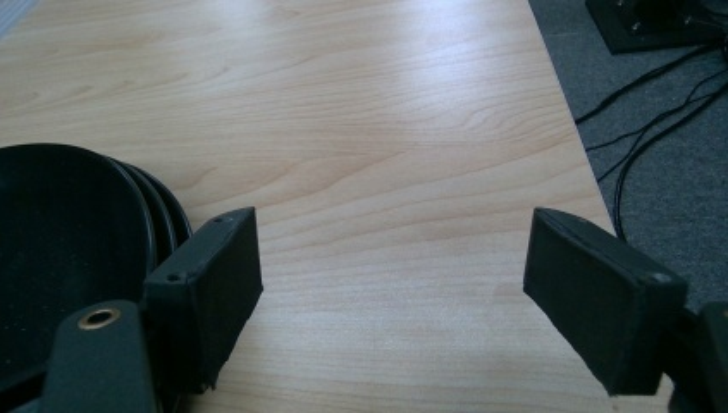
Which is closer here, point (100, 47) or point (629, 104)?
point (100, 47)

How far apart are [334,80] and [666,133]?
1.089 metres

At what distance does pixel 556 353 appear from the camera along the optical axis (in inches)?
5.30

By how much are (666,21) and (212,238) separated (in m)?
1.538

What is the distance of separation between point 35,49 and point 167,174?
0.260 metres

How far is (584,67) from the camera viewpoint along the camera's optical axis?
114.1 cm

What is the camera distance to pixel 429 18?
0.262 meters

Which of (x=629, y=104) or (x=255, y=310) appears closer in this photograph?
(x=255, y=310)

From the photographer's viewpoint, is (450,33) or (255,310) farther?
(450,33)

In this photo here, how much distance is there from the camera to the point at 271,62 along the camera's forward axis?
0.871ft

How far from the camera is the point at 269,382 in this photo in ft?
0.481

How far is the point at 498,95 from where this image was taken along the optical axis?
209 mm

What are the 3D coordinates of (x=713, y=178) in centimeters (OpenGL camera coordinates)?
(82.3, 6.7, -87.9)

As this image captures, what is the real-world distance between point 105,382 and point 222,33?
0.310 metres

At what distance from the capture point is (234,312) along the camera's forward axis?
0.083 metres

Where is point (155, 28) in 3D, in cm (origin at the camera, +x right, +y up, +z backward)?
(-18.4, 15.7, -32.7)

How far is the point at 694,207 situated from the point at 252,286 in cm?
108.8

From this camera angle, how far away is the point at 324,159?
20.6 cm

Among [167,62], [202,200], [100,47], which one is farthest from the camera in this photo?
[100,47]

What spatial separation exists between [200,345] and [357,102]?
0.604 ft

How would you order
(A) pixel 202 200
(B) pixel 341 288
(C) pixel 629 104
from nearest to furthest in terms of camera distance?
(B) pixel 341 288 < (A) pixel 202 200 < (C) pixel 629 104

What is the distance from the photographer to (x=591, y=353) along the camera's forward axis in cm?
7.5

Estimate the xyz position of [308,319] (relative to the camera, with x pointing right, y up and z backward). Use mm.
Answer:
(-23, -48, -158)
